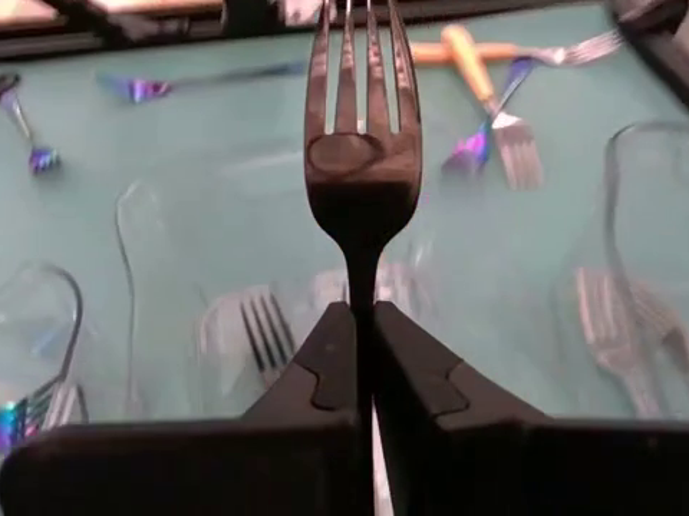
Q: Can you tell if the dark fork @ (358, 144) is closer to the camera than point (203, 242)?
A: Yes
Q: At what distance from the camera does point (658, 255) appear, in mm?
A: Somewhere near 319 mm.
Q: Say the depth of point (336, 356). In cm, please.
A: Close to 8.1 cm.
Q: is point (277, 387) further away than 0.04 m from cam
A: Yes
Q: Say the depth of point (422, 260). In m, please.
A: It's 0.317 m away.
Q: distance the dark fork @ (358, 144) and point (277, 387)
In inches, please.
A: About 2.2 in apart.
